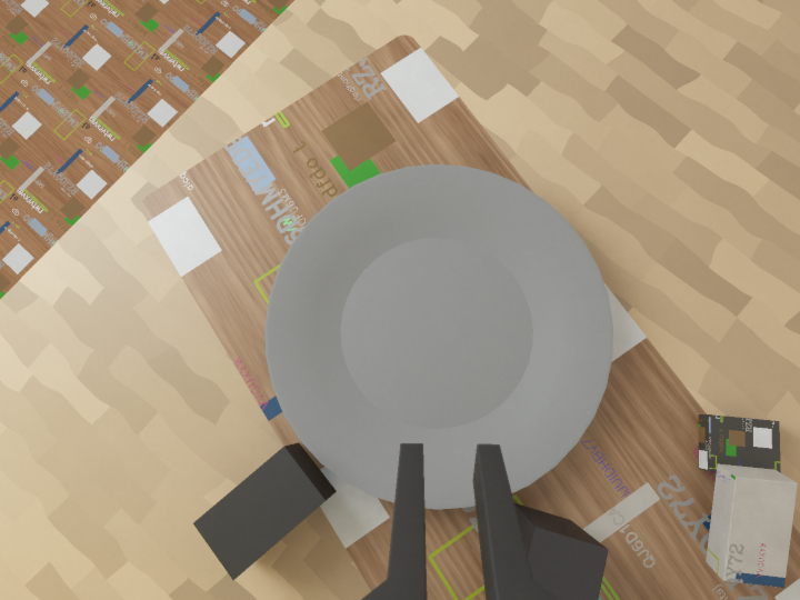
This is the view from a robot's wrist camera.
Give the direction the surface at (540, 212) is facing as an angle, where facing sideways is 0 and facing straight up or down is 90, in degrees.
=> 68
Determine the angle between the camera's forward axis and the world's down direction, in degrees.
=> 11
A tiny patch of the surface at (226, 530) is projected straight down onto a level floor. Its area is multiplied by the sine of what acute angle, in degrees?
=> 90
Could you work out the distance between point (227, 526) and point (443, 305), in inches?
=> 9
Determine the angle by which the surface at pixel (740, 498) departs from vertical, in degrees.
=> 76
